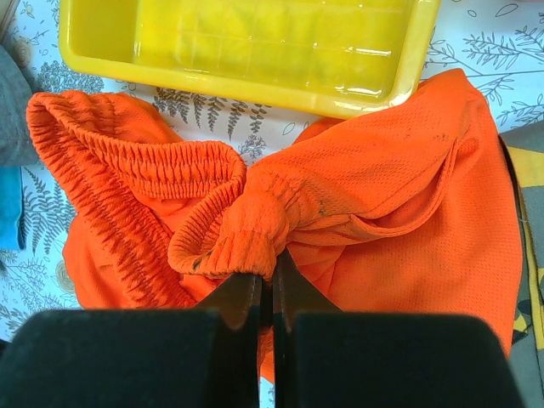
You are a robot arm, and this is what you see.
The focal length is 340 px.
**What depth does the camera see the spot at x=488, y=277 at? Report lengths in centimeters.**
16.7 cm

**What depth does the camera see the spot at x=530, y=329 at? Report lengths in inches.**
7.5 in

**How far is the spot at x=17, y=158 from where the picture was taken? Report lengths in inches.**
11.8 in

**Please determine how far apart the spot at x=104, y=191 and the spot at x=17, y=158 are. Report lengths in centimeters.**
15.4 cm

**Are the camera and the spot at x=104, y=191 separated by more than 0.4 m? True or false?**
false

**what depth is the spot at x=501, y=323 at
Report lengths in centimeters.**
16.5 cm

